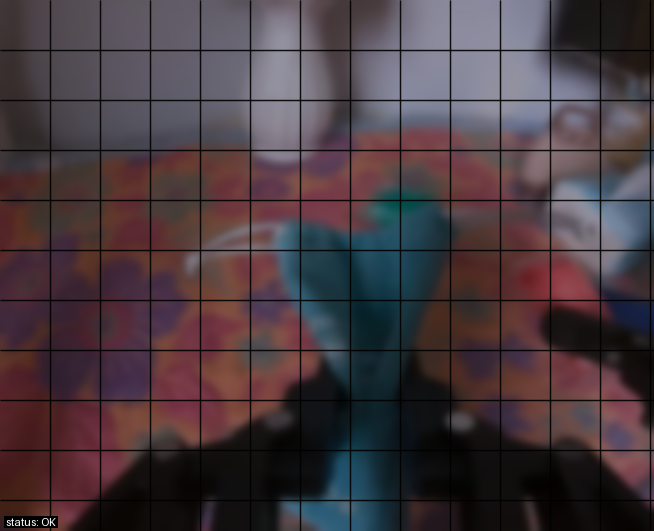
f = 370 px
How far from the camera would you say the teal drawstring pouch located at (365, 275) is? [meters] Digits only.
0.126
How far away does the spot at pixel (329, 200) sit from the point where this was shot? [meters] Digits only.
0.314
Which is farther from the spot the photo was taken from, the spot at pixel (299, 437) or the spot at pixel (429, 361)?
spot at pixel (429, 361)
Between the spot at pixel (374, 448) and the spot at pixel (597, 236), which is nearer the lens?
spot at pixel (374, 448)
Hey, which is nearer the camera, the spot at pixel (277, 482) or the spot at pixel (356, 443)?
spot at pixel (277, 482)
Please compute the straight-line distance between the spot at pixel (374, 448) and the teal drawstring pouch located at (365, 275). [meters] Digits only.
0.059
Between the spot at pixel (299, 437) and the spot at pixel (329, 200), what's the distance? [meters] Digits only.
0.257
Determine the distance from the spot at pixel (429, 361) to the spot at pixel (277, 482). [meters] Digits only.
0.158
